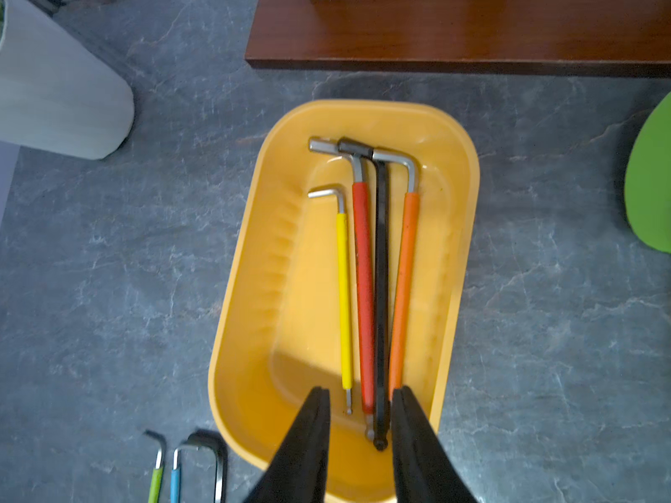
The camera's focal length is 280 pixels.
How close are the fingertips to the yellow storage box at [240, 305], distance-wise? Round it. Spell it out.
sixteen centimetres
